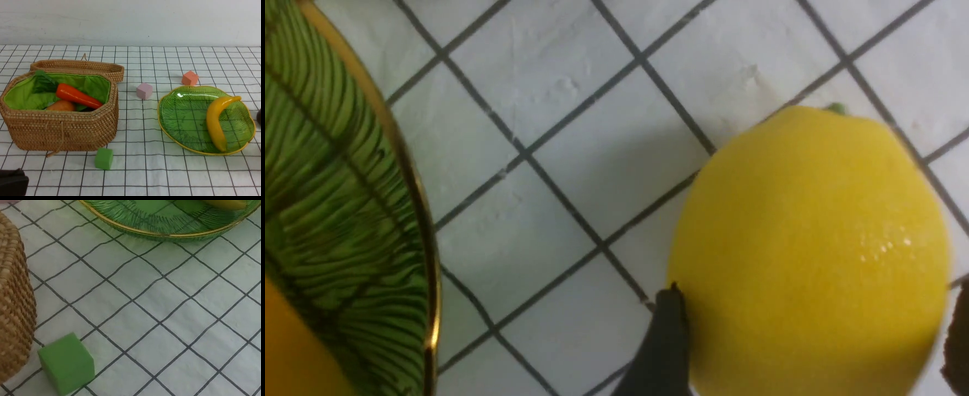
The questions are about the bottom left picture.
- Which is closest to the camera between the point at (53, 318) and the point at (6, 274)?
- The point at (6, 274).
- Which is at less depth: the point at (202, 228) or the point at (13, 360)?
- The point at (13, 360).
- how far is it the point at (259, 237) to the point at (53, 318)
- 10.7 inches.
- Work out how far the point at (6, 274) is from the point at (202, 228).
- 11.1 inches.
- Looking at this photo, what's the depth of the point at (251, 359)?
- 18.7 inches.
